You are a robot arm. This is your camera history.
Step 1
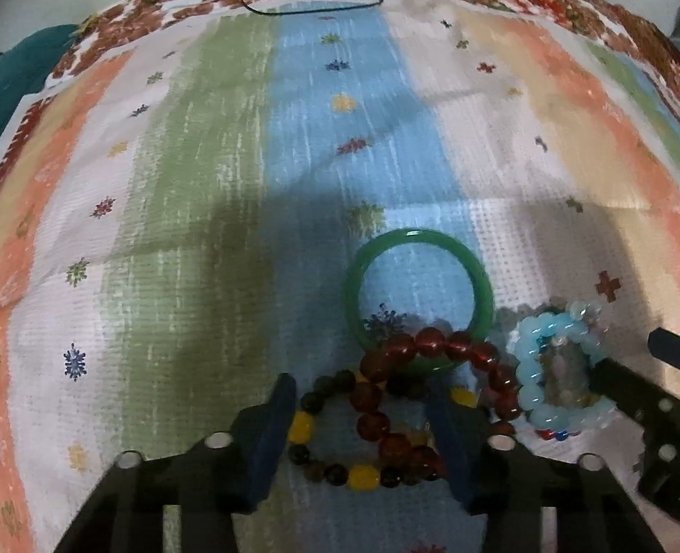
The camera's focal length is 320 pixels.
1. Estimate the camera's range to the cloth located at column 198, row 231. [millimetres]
172 mm.
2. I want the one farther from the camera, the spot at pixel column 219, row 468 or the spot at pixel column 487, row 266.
The spot at pixel column 487, row 266.
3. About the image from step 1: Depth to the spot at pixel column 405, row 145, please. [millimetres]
189 mm.
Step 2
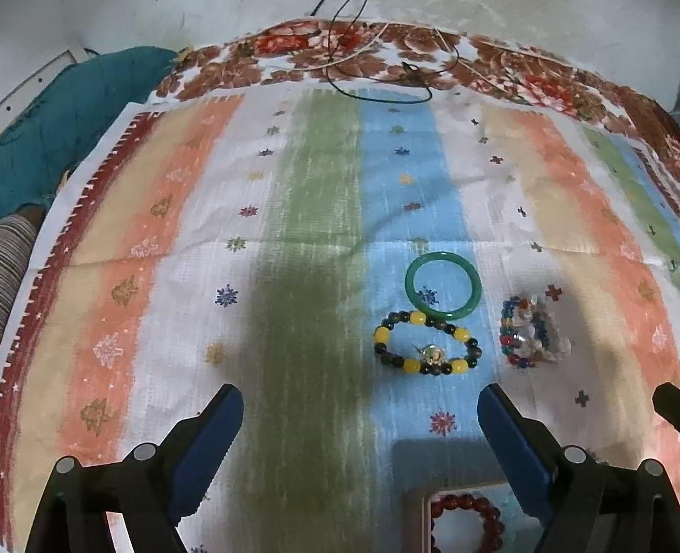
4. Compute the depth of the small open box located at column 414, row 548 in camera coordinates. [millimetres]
159 mm.
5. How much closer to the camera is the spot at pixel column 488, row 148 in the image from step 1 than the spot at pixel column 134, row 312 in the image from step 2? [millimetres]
91 mm.
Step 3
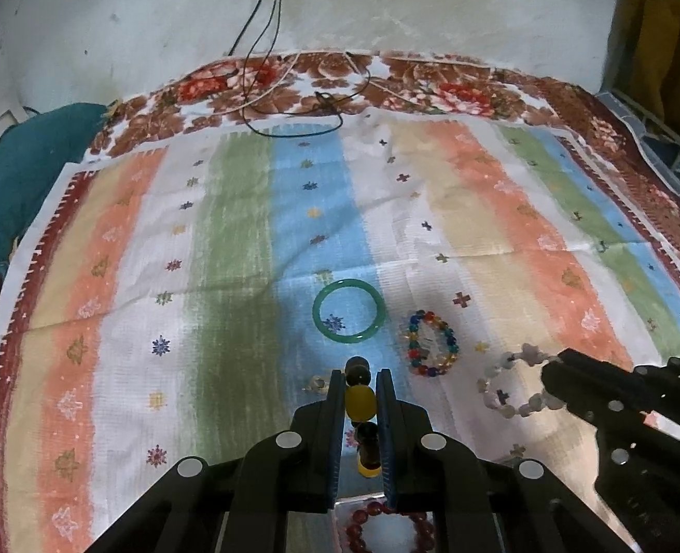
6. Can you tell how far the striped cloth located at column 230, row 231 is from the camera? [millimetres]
399 mm.
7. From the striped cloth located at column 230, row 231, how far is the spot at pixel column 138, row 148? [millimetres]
412 mm.
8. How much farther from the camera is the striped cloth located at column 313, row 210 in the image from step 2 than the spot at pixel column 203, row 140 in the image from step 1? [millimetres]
148 mm.
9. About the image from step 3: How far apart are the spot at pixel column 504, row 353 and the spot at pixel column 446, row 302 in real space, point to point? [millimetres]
84 mm.
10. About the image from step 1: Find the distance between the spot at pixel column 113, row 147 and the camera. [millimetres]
212 mm.
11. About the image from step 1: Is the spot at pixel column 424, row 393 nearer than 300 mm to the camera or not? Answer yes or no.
Yes.
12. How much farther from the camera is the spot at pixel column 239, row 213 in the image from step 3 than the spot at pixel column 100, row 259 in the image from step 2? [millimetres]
99 mm.
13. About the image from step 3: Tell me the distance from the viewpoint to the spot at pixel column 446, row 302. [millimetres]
331 mm.
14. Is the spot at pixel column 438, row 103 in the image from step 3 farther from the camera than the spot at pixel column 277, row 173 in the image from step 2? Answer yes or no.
Yes.
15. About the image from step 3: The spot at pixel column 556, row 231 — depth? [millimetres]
419 mm.
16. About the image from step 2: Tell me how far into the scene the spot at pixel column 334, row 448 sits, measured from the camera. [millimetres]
210 mm.
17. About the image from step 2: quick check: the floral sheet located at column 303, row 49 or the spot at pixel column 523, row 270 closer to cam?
The spot at pixel column 523, row 270.
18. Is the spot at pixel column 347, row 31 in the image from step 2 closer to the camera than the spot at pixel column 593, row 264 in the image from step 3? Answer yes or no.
No.
